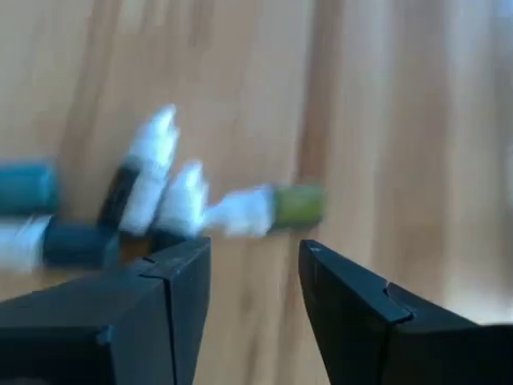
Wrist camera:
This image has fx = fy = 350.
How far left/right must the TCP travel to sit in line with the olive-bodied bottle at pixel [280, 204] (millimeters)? right by 11 mm
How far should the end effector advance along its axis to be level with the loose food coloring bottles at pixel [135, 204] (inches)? 0.7 in
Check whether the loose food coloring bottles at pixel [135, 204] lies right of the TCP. no
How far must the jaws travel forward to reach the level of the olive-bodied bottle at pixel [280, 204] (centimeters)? 3.5 cm
